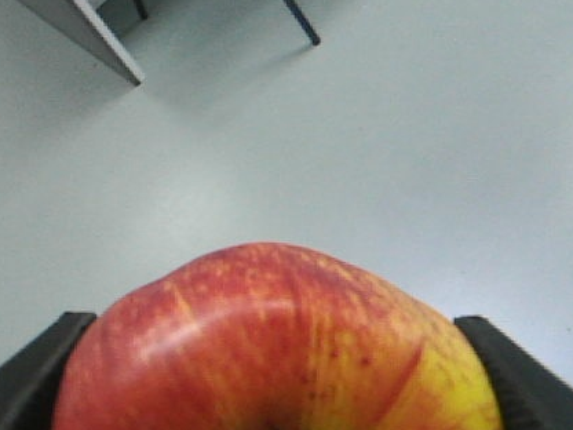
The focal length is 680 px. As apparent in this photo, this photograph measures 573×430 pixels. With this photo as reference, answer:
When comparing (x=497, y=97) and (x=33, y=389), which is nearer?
(x=33, y=389)

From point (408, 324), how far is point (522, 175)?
1185mm

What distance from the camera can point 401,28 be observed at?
1449 mm

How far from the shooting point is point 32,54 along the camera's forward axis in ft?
5.836

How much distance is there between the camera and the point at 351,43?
1.474 metres

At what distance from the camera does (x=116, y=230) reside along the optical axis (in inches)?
56.64

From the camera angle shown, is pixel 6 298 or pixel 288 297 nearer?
pixel 288 297

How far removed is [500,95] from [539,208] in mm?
251

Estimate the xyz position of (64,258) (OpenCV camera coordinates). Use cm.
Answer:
(-47.2, 9.2, 144.7)

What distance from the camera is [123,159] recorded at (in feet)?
5.003

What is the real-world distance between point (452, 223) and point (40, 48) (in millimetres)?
1188

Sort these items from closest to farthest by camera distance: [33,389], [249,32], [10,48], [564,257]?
[33,389] < [564,257] < [249,32] < [10,48]

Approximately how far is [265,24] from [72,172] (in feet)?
1.847

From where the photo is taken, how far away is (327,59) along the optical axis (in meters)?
1.474

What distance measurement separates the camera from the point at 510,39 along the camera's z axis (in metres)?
1.352

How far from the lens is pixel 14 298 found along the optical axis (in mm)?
1437

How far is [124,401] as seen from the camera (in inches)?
3.57

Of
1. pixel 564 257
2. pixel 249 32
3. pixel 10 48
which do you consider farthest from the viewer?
pixel 10 48

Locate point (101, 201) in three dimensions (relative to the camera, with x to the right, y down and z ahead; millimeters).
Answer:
(-406, -29, 1488)

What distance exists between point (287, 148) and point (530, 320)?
57.7cm

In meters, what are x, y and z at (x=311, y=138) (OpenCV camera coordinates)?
(0.052, -0.157, 1.394)

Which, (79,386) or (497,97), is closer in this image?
(79,386)

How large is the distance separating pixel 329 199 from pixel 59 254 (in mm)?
595
